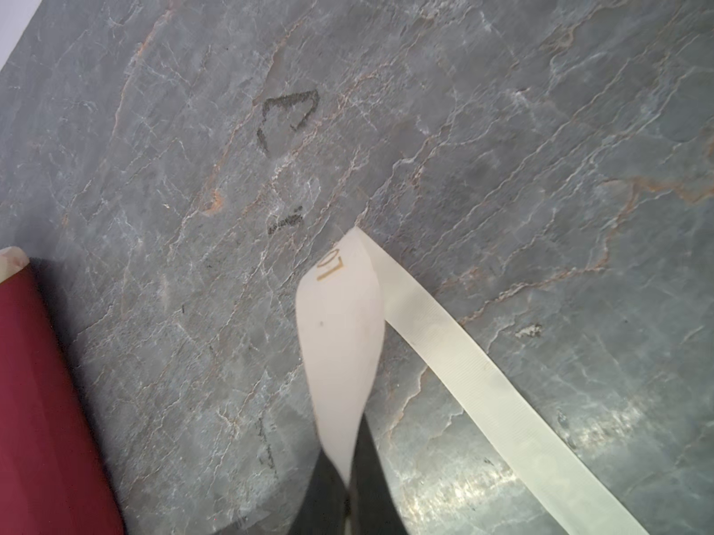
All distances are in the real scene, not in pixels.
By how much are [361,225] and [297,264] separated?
0.152ft

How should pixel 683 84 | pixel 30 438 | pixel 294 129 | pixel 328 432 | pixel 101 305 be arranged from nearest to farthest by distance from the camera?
pixel 328 432
pixel 683 84
pixel 294 129
pixel 30 438
pixel 101 305

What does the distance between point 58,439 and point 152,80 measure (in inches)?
10.56

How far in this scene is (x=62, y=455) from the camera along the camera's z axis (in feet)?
0.717

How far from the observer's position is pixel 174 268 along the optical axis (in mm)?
220

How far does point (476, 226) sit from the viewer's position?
0.499 ft

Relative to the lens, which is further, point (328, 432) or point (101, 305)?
point (101, 305)

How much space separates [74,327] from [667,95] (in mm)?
422

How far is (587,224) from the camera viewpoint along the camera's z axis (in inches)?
5.41

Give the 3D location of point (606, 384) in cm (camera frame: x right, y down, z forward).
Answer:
(10.7, 4.7, 13.6)

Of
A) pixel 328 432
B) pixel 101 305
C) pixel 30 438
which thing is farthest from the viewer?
pixel 101 305

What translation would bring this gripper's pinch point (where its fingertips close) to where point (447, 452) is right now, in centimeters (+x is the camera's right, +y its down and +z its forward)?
(5.0, 4.0, 6.1)

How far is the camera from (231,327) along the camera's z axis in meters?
0.202

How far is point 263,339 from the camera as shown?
0.634ft

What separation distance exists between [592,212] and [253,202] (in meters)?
0.184

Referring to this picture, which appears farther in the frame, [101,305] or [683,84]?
[101,305]

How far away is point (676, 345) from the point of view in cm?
12.8

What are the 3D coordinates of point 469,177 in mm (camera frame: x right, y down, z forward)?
(57, -43, 153)

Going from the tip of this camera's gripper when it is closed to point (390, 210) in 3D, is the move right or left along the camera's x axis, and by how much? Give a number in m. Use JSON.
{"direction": "right", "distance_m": 0.023}

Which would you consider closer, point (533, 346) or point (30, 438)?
point (533, 346)

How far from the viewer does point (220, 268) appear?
0.674 ft

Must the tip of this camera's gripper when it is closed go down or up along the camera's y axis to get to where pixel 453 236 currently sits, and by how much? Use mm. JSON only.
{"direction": "up", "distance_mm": 63}

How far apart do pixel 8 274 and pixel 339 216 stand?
0.284 meters

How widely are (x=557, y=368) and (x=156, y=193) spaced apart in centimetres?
27.9

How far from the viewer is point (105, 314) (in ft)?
0.806

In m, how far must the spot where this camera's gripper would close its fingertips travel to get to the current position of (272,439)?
0.120

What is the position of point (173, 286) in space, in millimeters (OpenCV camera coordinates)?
(-137, 13, 220)
